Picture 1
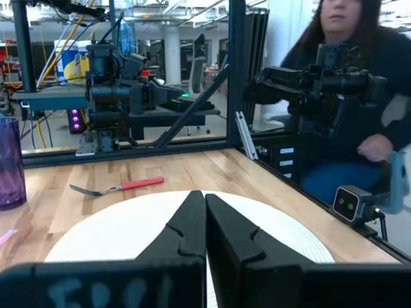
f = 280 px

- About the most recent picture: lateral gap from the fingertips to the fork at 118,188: Left: 0.118 m.
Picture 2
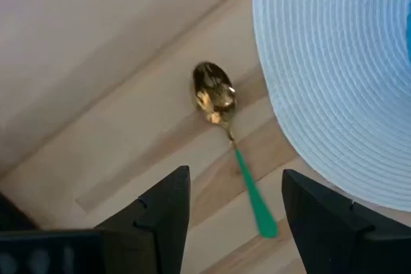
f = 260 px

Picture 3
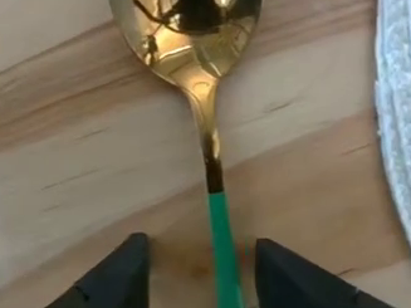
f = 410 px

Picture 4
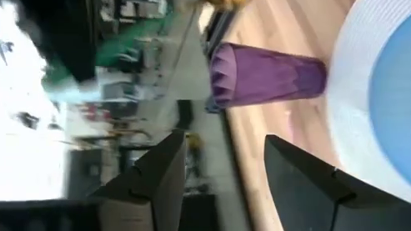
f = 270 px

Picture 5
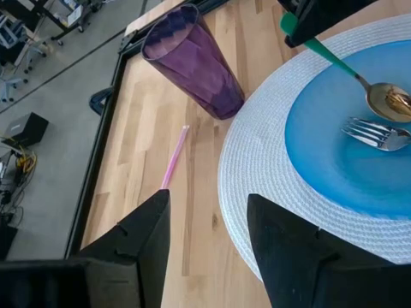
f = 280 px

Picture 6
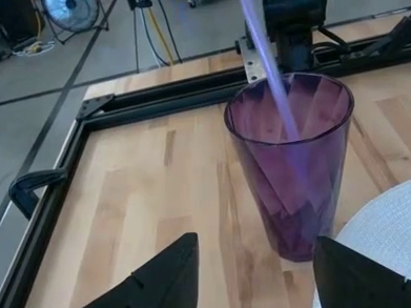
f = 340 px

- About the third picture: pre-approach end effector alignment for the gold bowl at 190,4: Left: 0.005 m and up: 0.062 m.
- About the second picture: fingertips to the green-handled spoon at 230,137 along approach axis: 0.112 m.
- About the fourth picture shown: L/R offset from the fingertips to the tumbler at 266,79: Right: 0.072 m.
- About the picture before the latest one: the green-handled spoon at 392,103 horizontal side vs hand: Right.
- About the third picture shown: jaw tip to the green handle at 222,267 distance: 0.007 m.
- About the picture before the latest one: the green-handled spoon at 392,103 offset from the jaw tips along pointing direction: 0.180 m.
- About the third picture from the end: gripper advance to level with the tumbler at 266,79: 0.239 m.
